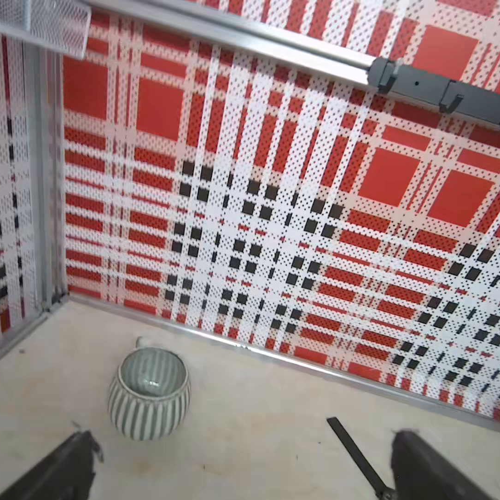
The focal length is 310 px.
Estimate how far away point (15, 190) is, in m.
0.479
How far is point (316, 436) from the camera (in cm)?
46.1
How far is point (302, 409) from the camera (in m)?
0.497
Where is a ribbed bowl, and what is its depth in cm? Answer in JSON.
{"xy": [154, 373], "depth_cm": 42.4}
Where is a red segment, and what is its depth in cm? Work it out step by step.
Position in the image: (462, 194)
Edge pixels: (441, 188), (477, 208)
Span in pixels = sqrt((477 - 441)^2 + (208 - 188)^2) = 41 px
Physical span: about 6.5 cm
Depth = focal length * physical span / span in pixels = 310 * 6.5 / 41 = 49.1 cm
